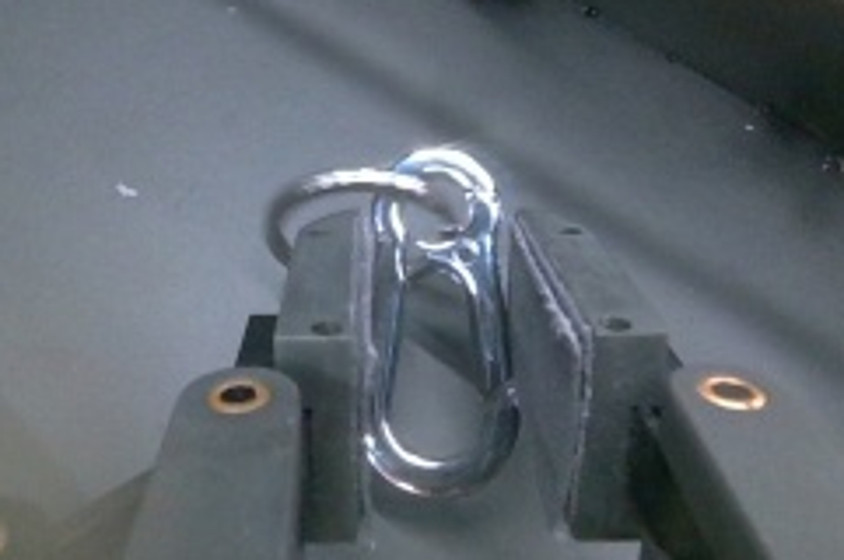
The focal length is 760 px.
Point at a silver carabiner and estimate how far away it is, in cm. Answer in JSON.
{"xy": [460, 257], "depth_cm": 10.2}
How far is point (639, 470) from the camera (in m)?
0.072
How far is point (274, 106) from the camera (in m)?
0.153
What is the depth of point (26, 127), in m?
0.153
